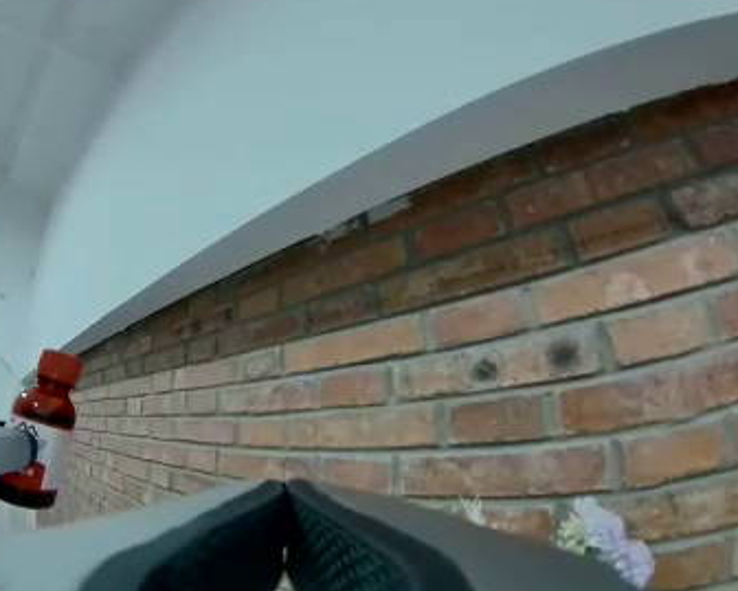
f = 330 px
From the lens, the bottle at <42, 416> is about 130 mm away.
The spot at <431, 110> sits 316 mm from the camera.
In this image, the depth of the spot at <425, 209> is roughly 461 mm.
